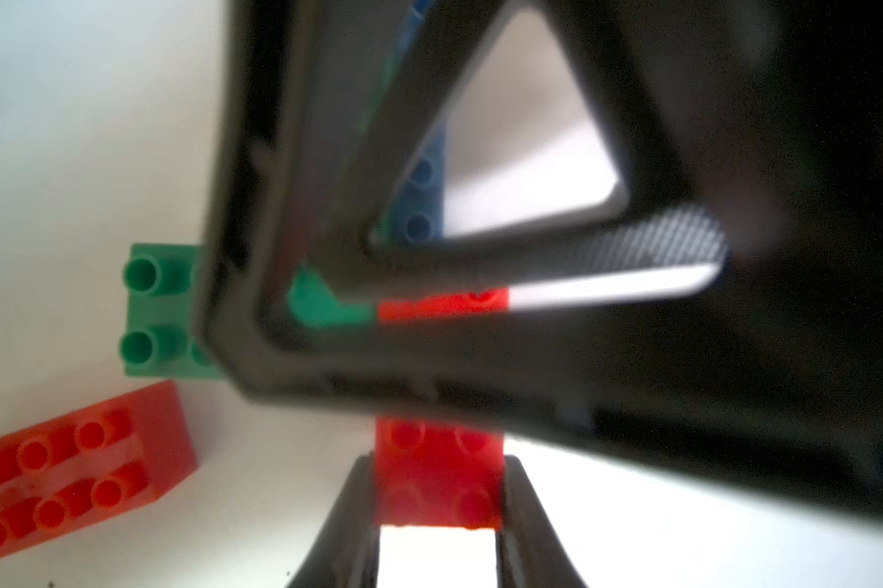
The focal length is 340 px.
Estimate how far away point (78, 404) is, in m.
0.117
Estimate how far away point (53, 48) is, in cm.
11.9
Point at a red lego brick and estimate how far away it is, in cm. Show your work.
Position in the image: (93, 463)
Edge pixels: (41, 423), (79, 528)
Apparent size = sqrt((79 - 41)**2 + (528 - 423)**2) = 112 px
Real size ~ 3.1 cm
Distance = focal length * real size / apparent size = 340 * 3.1 / 112 = 9.4 cm
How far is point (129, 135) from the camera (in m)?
0.120
